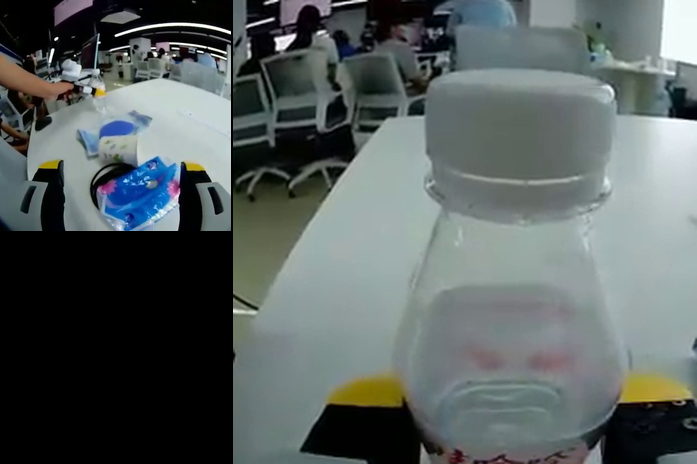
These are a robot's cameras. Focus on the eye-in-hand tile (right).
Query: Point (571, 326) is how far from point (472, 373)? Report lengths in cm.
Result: about 2.2 centimetres
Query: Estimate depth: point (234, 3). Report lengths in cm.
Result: about 343.3 centimetres
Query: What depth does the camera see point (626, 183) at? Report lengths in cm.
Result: about 44.9 centimetres
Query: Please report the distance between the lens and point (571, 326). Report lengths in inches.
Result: about 2.7 inches
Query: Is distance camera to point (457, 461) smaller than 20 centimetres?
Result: yes
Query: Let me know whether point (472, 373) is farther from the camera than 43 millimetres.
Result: yes
